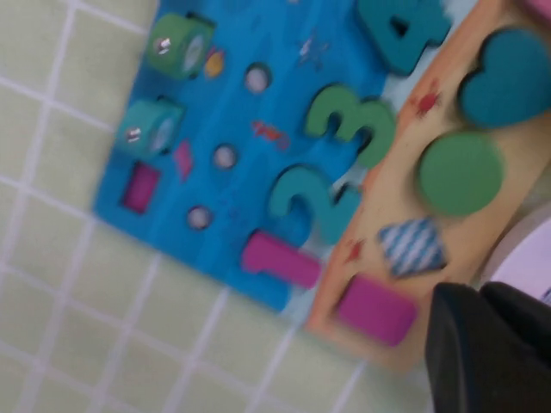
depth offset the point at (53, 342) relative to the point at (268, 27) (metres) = 0.082
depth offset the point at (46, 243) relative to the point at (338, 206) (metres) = 0.053
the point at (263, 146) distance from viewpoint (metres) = 0.231
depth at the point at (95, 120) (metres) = 0.260
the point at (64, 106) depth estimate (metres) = 0.262
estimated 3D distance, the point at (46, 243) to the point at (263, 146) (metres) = 0.136
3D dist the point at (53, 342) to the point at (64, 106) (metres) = 0.133
